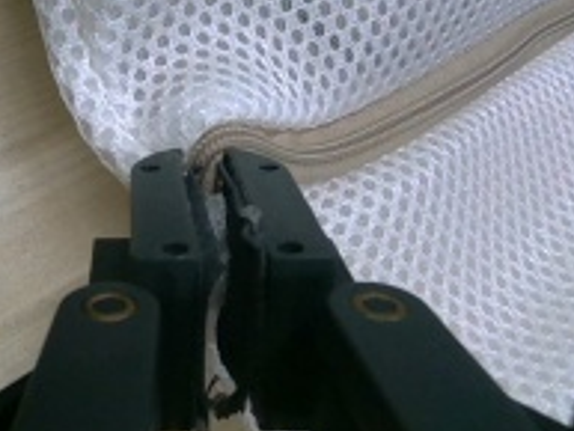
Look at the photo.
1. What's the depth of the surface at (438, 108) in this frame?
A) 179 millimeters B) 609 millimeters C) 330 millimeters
A) 179 millimeters
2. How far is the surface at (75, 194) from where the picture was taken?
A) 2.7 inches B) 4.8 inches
B) 4.8 inches
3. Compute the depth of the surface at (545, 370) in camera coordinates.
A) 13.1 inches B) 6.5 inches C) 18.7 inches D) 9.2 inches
B) 6.5 inches
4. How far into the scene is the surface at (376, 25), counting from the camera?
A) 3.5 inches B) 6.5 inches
B) 6.5 inches
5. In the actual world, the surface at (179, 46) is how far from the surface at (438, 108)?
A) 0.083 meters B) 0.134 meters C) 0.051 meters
A) 0.083 meters
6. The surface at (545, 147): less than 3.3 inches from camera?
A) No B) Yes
A) No
